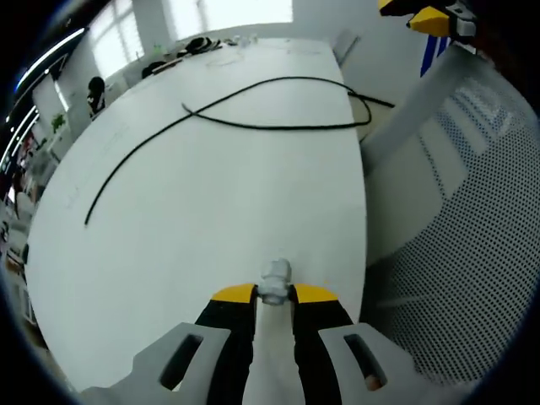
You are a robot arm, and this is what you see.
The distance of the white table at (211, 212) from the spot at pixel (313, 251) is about 4.4 in.
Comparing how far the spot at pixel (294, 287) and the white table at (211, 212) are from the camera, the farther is the white table at (211, 212).
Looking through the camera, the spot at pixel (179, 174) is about 8.5 in away.
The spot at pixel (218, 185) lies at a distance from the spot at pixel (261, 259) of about 4.0 in.
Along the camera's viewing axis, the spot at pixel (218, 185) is 8.0 in out.
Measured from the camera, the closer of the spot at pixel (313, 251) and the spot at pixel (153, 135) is the spot at pixel (313, 251).
